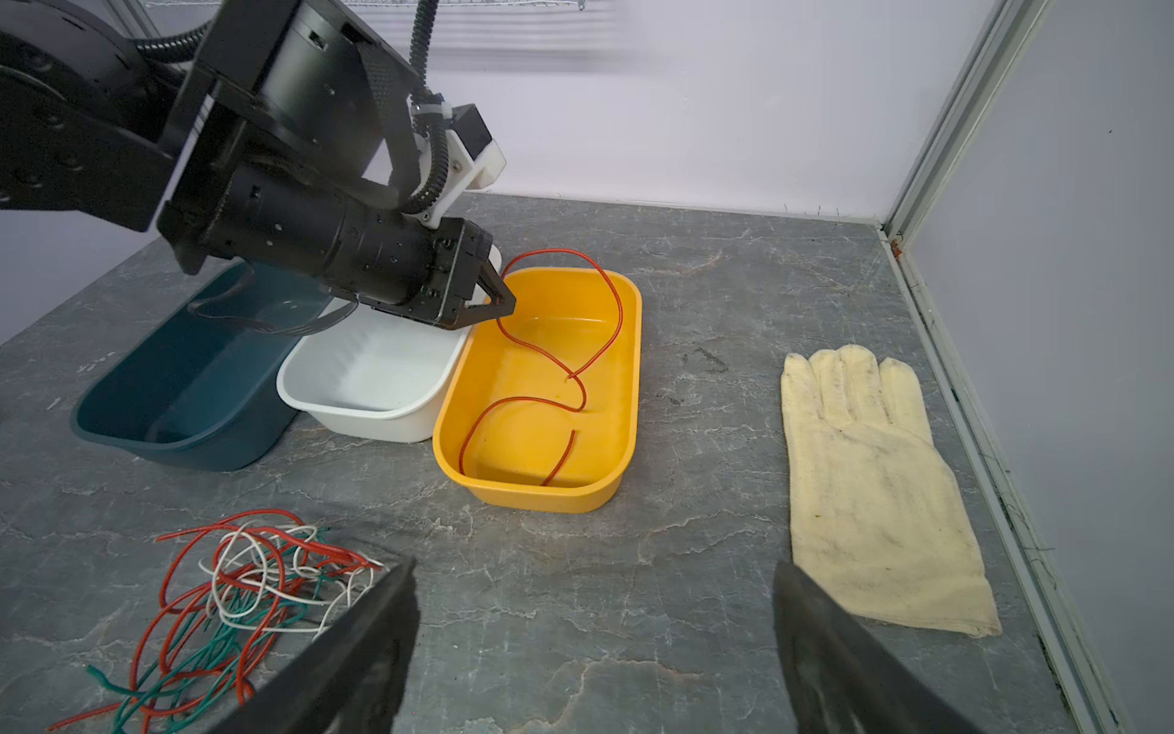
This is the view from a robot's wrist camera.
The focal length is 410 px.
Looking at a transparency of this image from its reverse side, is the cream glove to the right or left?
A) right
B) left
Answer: B
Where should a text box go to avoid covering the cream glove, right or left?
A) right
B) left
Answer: B
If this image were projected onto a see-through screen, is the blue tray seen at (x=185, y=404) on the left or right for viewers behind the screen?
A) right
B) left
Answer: A
